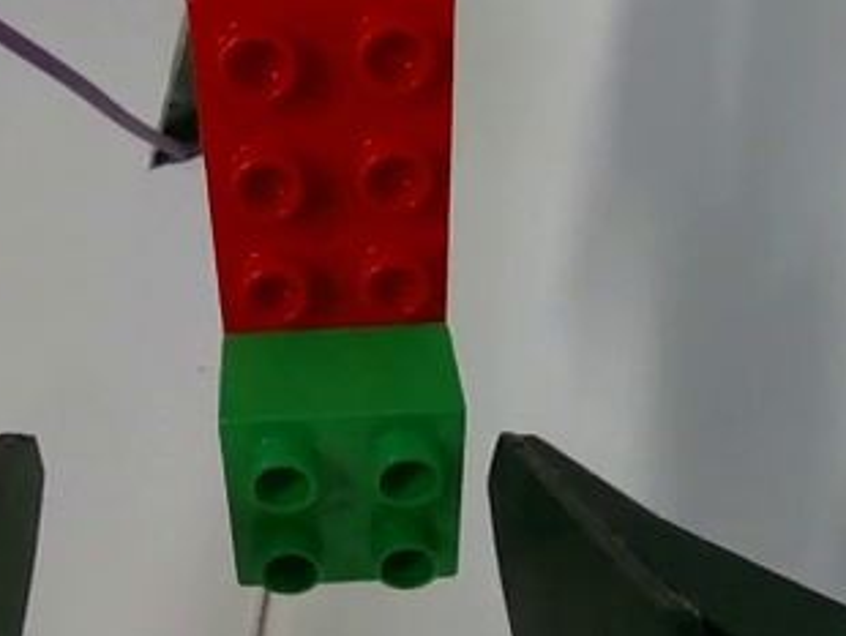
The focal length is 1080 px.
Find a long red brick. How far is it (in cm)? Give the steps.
Pixel: (323, 132)
Edge pixels: (204, 139), (449, 126)
Span in pixels = sqrt((449 - 204)**2 + (139 - 126)**2) = 245 px
Physical span ~ 3.1 cm
Distance from the camera = focal length * physical span / span in pixels = 1080 * 3.1 / 245 = 13.7 cm
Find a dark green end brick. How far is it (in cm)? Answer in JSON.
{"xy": [337, 457], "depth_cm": 13.6}
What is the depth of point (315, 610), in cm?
39.6
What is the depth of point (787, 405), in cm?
30.3
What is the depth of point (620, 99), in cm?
37.5
